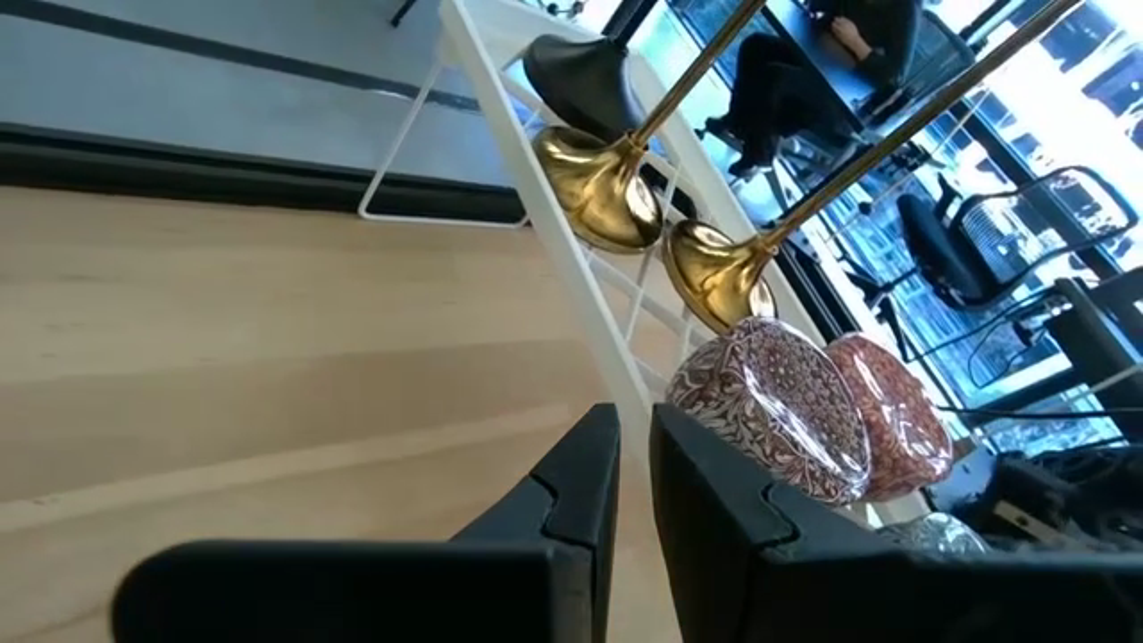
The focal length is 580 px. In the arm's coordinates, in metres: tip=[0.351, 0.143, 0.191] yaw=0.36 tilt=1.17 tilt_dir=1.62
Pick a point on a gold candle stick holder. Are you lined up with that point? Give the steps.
Gold candle stick holder: at (604, 197)
Going straight down, the gripper lands at: (313, 640)
Offset right in the image ≈ 0.026 m
Offset up in the image ≈ 0.130 m
Image right, in the arm's axes = (cos(yaw), sin(yaw)) = (cos(0.36), sin(0.36)) = (0.936, 0.352)
Image up, in the arm's axes = (-sin(yaw), cos(yaw)) = (-0.352, 0.936)
Move = offset right · image right + offset up · image up = 0.026 · (0.936, 0.352) + 0.130 · (-0.352, 0.936) = (-0.021, 0.131) m
New position = tip + move = (0.351, 0.143) + (-0.021, 0.131) = (0.330, 0.274) m
Length of the move = √((-0.021)² + 0.131²) = 0.133 m
Lined up (within 0.02 m)? 0.133 ≥ 0.02, so no
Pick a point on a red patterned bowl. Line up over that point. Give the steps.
Red patterned bowl: at (756, 384)
Going straight down, the gripper lands at: (313, 640)
Offset right in the image ≈ 0.058 m
Offset up in the image ≈ 0.039 m
Image right, in the arm's axes = (cos(yaw), sin(yaw)) = (cos(0.36), sin(0.36)) = (0.936, 0.352)
Image up, in the arm's axes = (-sin(yaw), cos(yaw)) = (-0.352, 0.936)
Move = offset right · image right + offset up · image up = 0.058 · (0.936, 0.352) + 0.039 · (-0.352, 0.936) = (0.041, 0.057) m
New position = tip + move = (0.351, 0.143) + (0.041, 0.057) = (0.392, 0.200) m
Length of the move = √(0.041² + 0.057²) = 0.070 m
Lined up before the move (within 0.02 m)? 0.070 ≥ 0.02, so no
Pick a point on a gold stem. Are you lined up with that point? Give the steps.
Gold stem: at (727, 29)
Going straight down, the gripper lands at: (313, 640)
Offset right in the image ≈ 0.027 m
Offset up in the image ≈ 0.152 m
Image right, in the arm's axes = (cos(yaw), sin(yaw)) = (cos(0.36), sin(0.36)) = (0.936, 0.352)
Image up, in the arm's axes = (-sin(yaw), cos(yaw)) = (-0.352, 0.936)
Move = offset right · image right + offset up · image up = 0.027 · (0.936, 0.352) + 0.152 · (-0.352, 0.936) = (-0.028, 0.152) m
New position = tip + move = (0.351, 0.143) + (-0.028, 0.152) = (0.323, 0.295) m
Length of the move = √((-0.028)² + 0.152²) = 0.155 m
Lined up (within 0.02 m)? 0.155 ≥ 0.02, so no
